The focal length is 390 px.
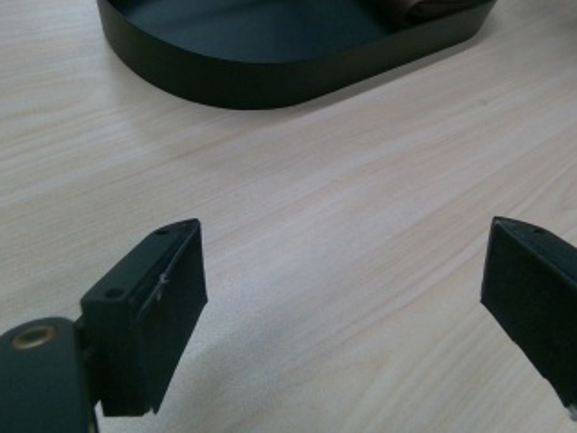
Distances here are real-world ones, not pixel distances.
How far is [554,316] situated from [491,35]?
28.5 centimetres

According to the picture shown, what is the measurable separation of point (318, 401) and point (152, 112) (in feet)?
0.488

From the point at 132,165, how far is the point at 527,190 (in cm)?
20.2

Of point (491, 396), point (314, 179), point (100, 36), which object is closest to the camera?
point (491, 396)

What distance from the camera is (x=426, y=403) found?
0.460 ft

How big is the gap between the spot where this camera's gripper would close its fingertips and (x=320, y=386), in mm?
59

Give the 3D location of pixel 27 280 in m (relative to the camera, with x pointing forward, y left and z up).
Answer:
(0.143, 0.092, -0.023)

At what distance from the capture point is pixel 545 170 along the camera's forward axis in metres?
0.219

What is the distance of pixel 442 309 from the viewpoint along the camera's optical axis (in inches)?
6.36

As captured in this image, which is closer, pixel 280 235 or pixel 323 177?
pixel 280 235

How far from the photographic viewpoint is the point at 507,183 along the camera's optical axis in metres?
0.207

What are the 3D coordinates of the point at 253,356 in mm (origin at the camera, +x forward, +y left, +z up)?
(140, 12, -50)

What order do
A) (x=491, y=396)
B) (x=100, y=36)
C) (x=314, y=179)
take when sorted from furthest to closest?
(x=100, y=36) > (x=314, y=179) > (x=491, y=396)

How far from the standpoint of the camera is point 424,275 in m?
0.169

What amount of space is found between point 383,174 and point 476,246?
0.186 feet

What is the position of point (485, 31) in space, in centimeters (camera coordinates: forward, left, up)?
(29.1, -15.1, 14.2)

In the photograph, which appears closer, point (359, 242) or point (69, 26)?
point (359, 242)

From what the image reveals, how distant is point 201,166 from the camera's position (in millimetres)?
180

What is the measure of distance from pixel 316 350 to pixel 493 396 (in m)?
0.070

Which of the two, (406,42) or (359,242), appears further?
(406,42)

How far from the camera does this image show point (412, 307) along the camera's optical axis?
6.29 inches

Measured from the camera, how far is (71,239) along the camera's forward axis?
153 millimetres

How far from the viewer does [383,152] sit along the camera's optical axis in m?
0.204

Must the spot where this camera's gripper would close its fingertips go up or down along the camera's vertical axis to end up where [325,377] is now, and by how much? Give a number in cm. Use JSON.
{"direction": "down", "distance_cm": 5.1}

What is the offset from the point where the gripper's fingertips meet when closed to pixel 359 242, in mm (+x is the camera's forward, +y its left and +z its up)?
(60, -17, -4)

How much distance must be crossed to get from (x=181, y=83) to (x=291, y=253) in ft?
0.327

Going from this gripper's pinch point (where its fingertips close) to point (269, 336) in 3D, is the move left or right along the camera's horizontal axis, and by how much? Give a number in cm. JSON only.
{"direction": "left", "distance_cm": 2.2}
